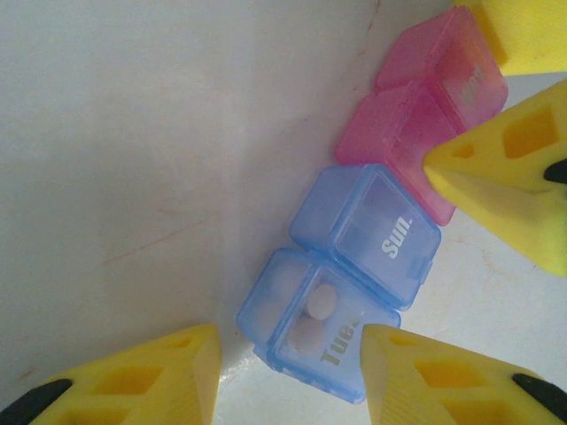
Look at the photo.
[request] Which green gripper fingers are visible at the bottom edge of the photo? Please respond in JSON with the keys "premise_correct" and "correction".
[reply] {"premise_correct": false, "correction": "The gripper fingers at the bottom edge are yellow, not green."}
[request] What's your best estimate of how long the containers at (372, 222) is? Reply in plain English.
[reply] It measures roughly 41 mm.
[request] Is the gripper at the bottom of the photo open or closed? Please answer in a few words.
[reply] The gripper is open.
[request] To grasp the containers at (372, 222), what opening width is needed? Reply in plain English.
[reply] roughly 26 mm
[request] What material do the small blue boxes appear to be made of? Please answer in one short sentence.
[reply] They appear to be made of translucent plastic.
